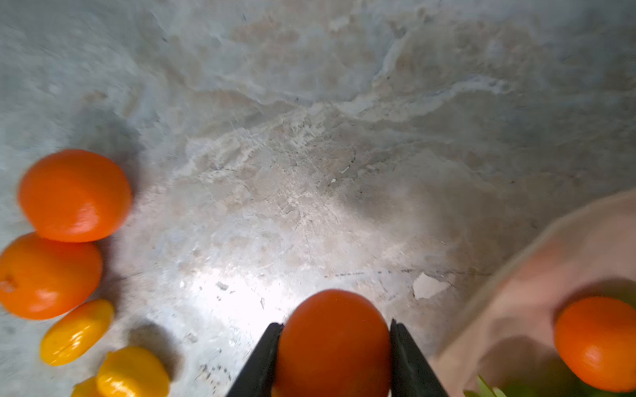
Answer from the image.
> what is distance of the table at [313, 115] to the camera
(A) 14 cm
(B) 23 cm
(A)
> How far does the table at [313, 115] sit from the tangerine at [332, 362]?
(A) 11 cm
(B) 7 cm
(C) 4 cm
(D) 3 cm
(A)
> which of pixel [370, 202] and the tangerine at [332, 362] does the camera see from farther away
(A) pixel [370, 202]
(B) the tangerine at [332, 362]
(A)
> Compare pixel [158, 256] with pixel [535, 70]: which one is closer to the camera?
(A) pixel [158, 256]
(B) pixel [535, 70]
(B)
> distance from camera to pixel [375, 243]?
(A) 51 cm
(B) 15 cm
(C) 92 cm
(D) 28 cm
(B)
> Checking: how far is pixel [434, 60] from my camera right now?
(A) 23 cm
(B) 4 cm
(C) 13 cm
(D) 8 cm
(C)
